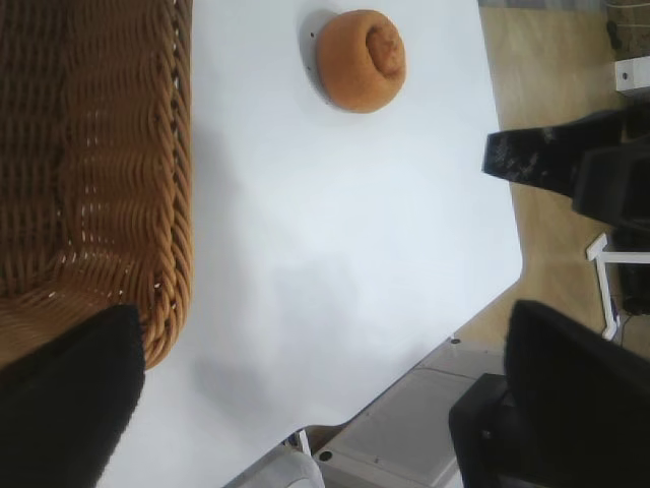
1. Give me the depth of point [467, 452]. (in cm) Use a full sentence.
Point [467, 452] lies at roughly 51.8 centimeters from the camera.
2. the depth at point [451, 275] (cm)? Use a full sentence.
The camera sees point [451, 275] at a depth of 56.7 centimeters.
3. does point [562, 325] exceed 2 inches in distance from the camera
Yes
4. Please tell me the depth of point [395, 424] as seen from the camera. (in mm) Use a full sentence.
Point [395, 424] has a depth from the camera of 1378 millimeters.
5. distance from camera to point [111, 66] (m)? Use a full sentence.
The z-distance from the camera to point [111, 66] is 0.257 meters.
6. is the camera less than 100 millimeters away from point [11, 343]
No
